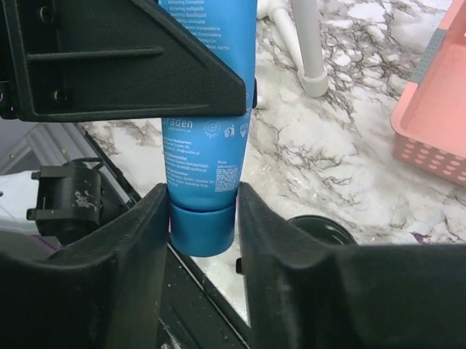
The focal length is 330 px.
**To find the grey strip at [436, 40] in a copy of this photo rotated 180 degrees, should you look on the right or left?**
Left

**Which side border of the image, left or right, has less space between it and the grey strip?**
Right

